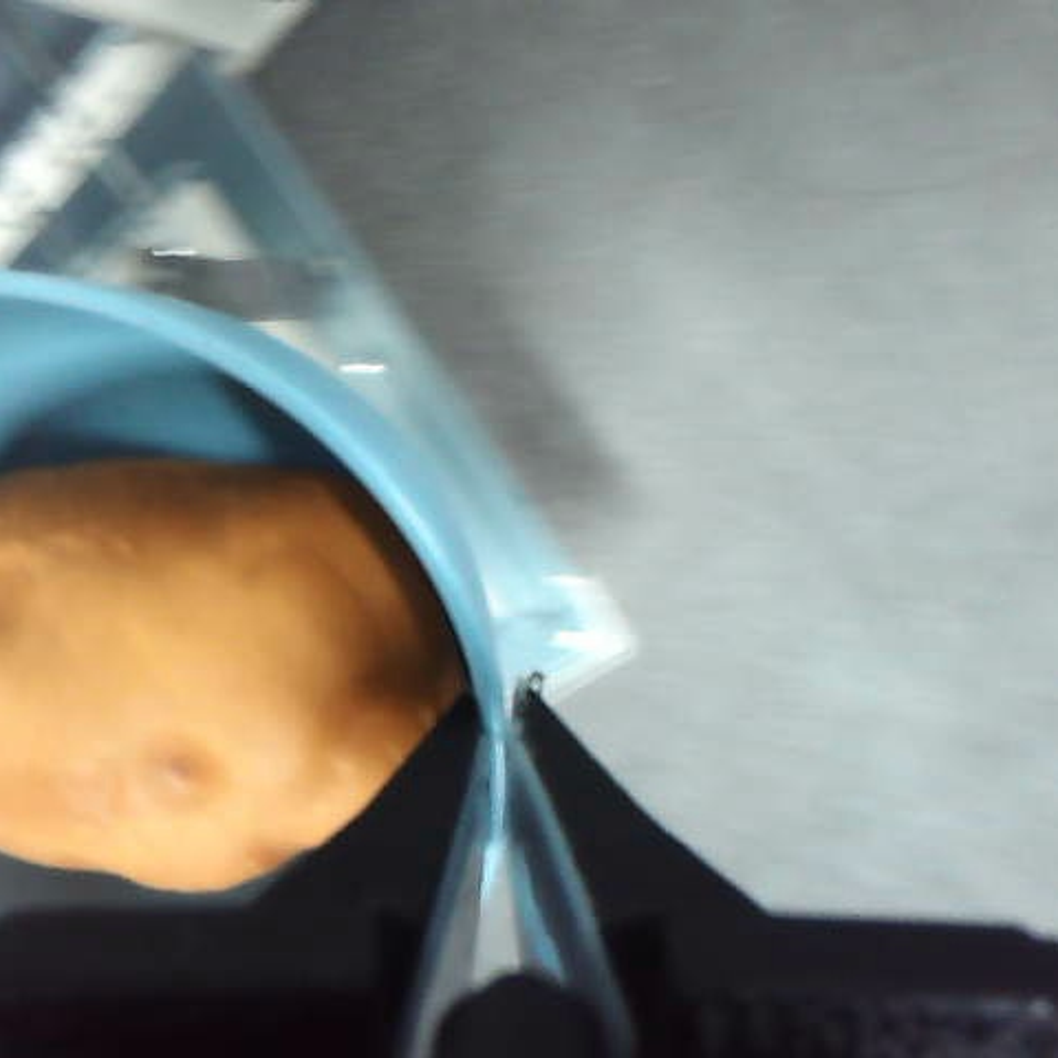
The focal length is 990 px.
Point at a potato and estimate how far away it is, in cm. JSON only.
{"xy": [148, 664], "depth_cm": 12.3}
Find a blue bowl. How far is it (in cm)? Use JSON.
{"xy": [117, 355], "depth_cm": 13.9}
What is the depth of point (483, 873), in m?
0.115
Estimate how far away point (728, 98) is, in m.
0.230
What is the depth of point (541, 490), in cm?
26.7
